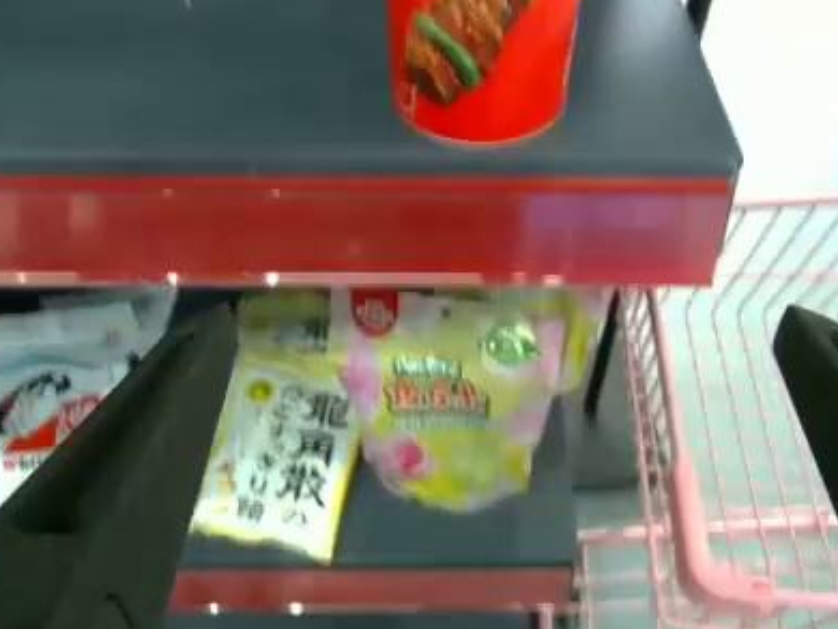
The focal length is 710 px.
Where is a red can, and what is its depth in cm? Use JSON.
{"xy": [482, 18], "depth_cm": 20.8}
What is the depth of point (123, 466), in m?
0.086
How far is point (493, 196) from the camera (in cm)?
24.5
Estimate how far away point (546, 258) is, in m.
0.255
